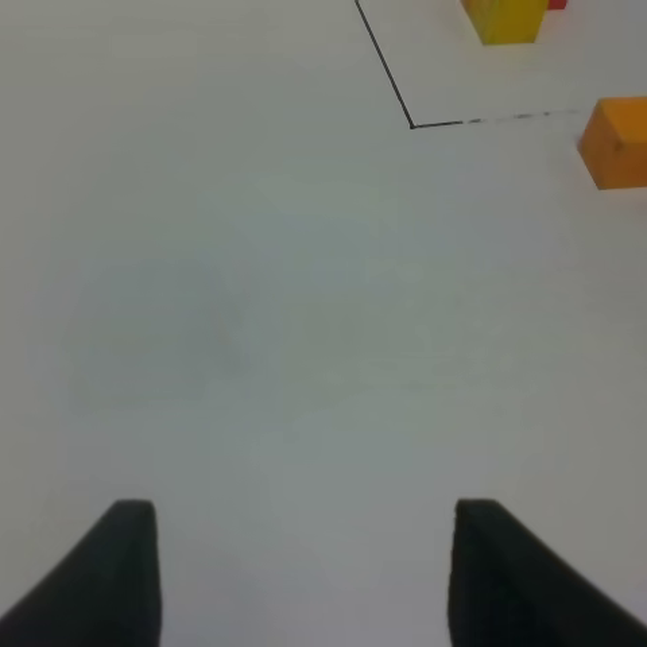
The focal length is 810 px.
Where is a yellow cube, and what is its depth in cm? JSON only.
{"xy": [503, 20], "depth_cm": 59.9}
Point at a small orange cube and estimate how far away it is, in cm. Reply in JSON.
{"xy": [631, 140], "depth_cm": 49.3}
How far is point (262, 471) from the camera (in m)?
0.389
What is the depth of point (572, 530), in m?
0.378
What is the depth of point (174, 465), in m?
0.388
